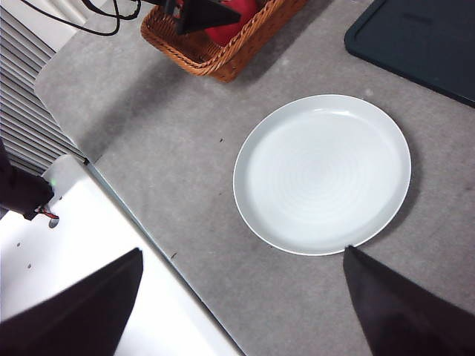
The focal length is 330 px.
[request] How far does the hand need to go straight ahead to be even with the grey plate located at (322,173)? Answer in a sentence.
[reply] Along the tool axis, the grey plate located at (322,173) sits beyond the tool tip by 237 millimetres.
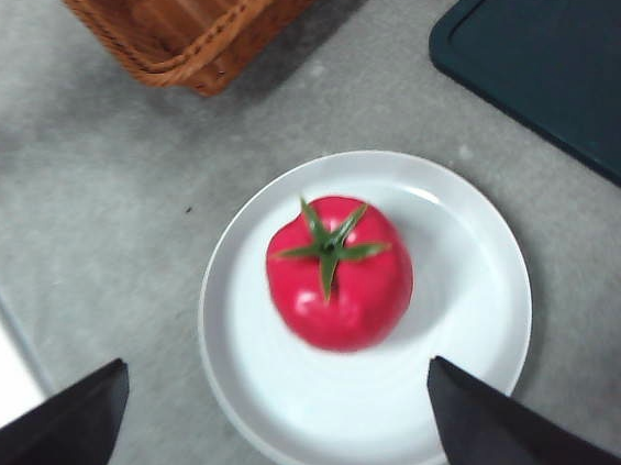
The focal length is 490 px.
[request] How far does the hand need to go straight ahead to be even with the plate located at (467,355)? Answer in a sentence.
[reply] Along the tool axis, the plate located at (467,355) sits beyond the tool tip by 124 millimetres.
